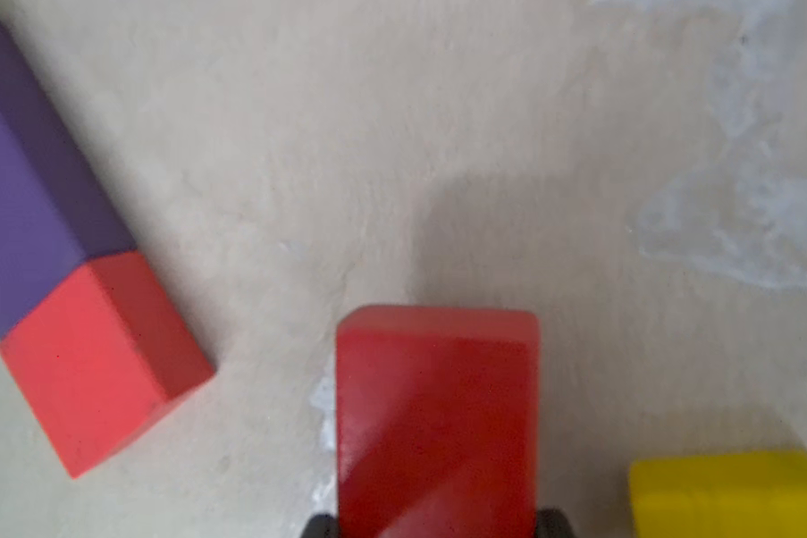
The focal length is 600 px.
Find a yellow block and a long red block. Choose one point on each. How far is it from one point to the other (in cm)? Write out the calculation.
Yellow block: at (741, 522), depth ≈ 9.1 cm
Long red block: at (437, 369), depth ≈ 8.7 cm
Gap in the image plane ≈ 5.1 cm
Depth gap = 9.1 - 8.7 = 0.4 cm
Distance = √(gap in the image plane² + depth gap²) = √(5.1² + 0.4²) = 5.1 cm
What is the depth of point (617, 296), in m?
0.105
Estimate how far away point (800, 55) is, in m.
0.096
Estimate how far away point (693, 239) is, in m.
0.102
